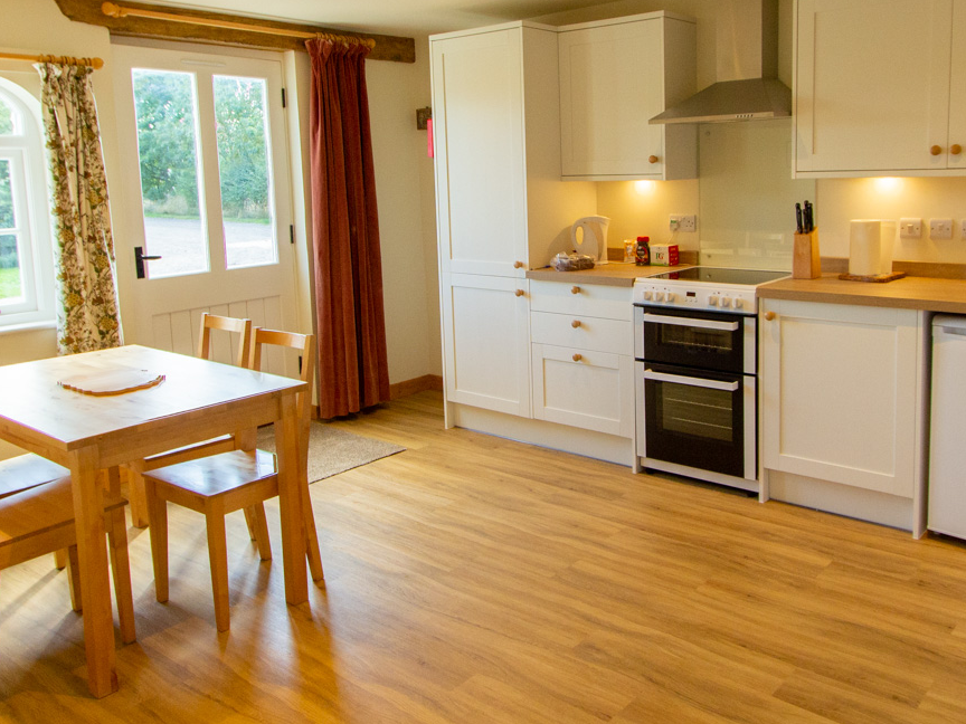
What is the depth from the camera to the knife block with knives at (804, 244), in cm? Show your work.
Edge pixels: (806, 200), (806, 279)
Actual size across the view ~ 33.8 cm
Apparent size = 279 - 200 = 79 px
Focal length ~ 860 px
Depth = focal length * actual size / apparent size = 860 * 33.8 / 79 = 367.9 cm
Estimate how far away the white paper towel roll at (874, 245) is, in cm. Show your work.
Edge pixels: (871, 219), (871, 279)
Actual size across the view ~ 24.7 cm
Apparent size = 279 - 219 = 60 px
Depth = focal length * actual size / apparent size = 860 * 24.7 / 60 = 354.0 cm
